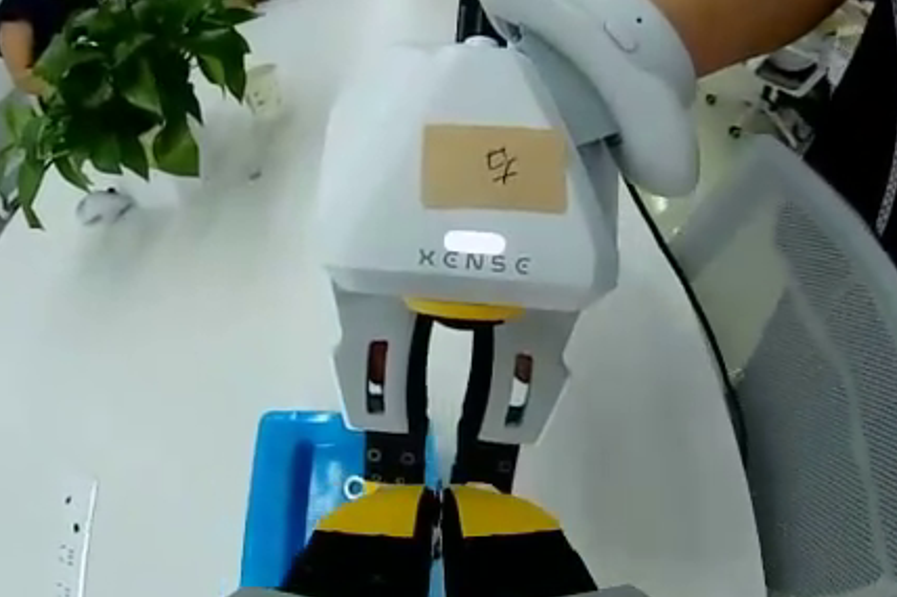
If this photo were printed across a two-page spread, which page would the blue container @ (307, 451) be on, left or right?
Left.

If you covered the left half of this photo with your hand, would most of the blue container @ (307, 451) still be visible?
No.

